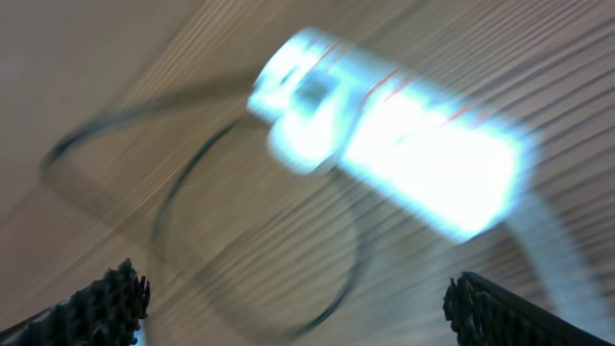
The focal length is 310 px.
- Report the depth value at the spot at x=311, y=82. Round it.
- 21 centimetres, roughly.
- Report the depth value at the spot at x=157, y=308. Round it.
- Approximately 35 centimetres.
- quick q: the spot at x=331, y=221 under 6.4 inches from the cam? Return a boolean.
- false
